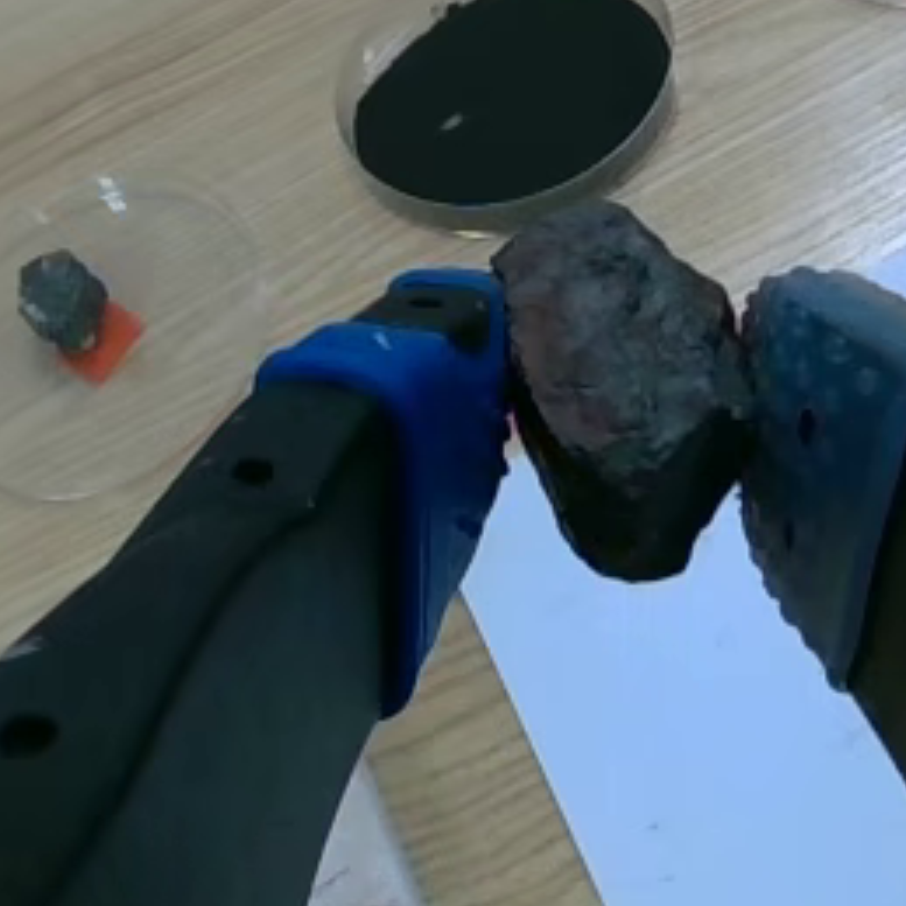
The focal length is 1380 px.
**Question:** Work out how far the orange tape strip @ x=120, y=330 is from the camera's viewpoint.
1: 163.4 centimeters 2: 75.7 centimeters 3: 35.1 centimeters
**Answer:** 3

